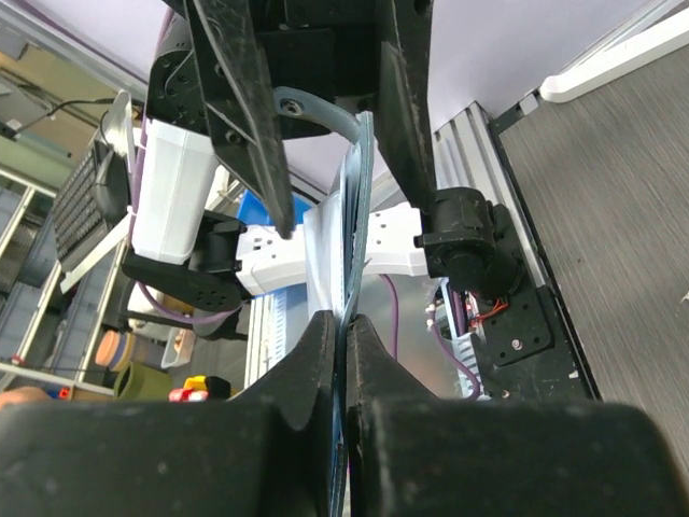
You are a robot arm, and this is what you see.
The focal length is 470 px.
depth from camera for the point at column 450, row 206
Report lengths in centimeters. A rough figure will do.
45 centimeters.
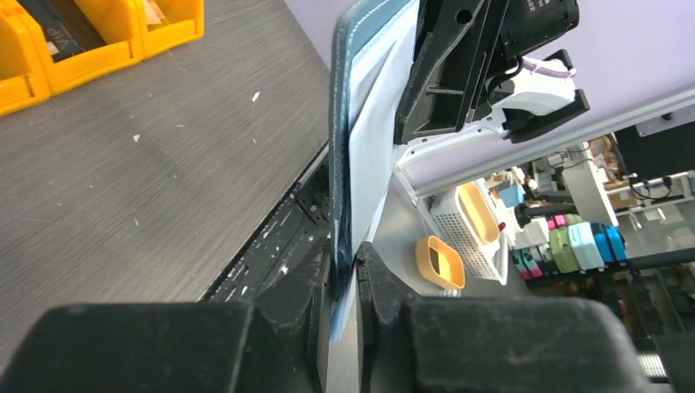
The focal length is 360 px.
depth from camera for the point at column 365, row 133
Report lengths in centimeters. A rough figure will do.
11 centimeters.
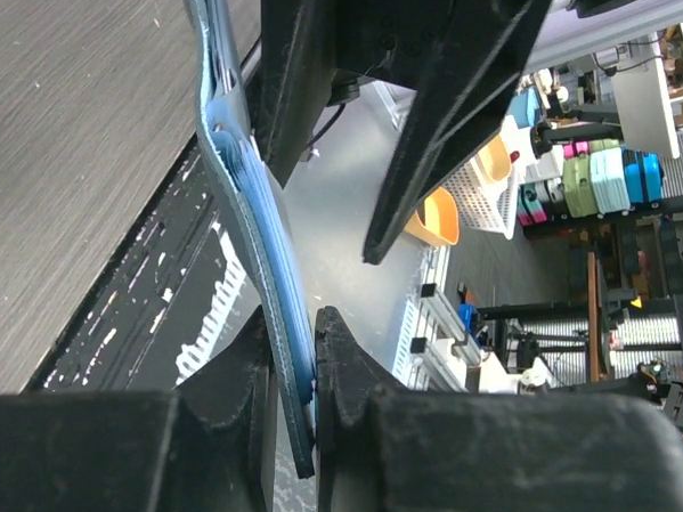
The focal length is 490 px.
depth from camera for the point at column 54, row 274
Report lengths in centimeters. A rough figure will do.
36 centimeters.
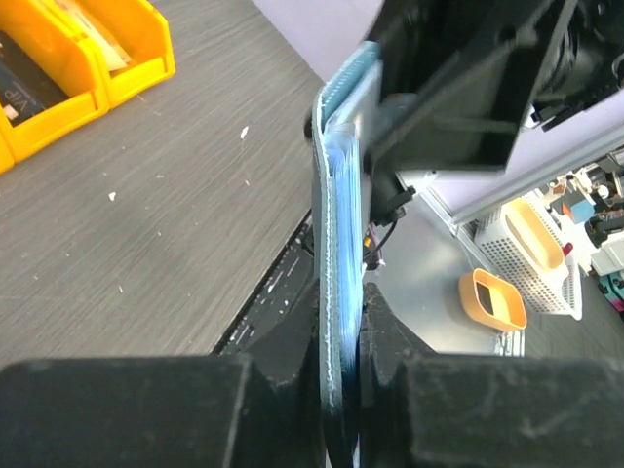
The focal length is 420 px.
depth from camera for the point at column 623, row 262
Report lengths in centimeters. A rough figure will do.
397 centimeters.
